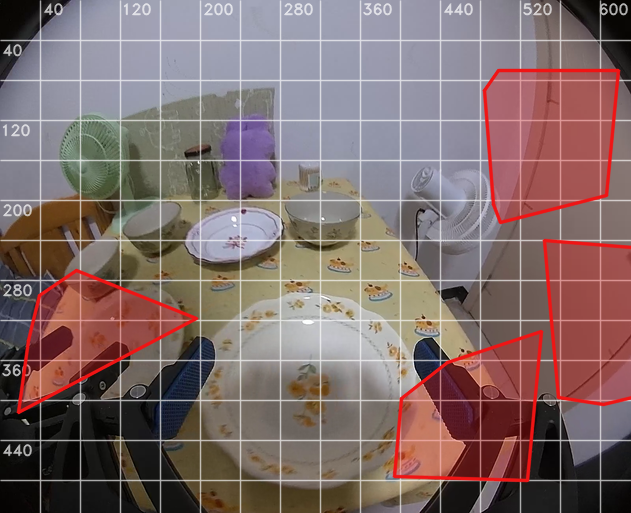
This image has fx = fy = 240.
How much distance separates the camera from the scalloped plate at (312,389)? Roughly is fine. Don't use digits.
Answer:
nine inches
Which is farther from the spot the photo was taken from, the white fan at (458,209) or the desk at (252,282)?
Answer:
the white fan
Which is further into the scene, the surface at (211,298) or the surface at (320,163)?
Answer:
the surface at (320,163)
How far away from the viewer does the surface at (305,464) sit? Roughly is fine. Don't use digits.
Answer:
six inches
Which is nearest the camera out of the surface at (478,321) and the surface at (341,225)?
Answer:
the surface at (341,225)
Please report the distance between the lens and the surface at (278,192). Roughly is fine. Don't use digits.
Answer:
twenty-four inches
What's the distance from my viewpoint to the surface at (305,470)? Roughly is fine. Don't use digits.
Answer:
six inches
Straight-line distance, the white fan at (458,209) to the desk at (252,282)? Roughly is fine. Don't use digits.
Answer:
twenty-four inches
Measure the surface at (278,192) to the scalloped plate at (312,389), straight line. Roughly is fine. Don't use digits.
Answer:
twenty inches
